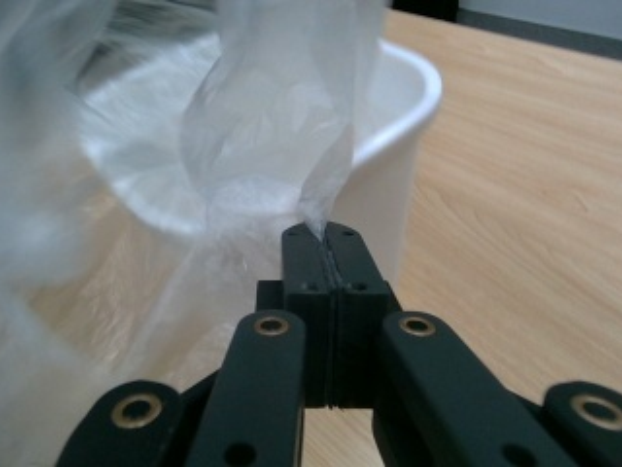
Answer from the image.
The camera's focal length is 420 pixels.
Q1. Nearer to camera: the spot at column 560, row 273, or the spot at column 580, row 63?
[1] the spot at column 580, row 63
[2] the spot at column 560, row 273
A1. 2

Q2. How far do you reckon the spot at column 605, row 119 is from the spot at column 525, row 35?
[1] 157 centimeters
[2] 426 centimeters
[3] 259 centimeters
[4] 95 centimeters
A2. 1

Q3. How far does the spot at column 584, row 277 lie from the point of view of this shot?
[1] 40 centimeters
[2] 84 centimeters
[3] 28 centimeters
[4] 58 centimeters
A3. 3

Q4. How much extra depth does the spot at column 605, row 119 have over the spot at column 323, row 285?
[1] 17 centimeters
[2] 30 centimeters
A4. 2

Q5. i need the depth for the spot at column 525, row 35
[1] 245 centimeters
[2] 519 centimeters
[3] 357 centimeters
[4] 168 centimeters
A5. 4

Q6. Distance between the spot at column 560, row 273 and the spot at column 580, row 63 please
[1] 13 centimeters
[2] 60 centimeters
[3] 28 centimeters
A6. 3

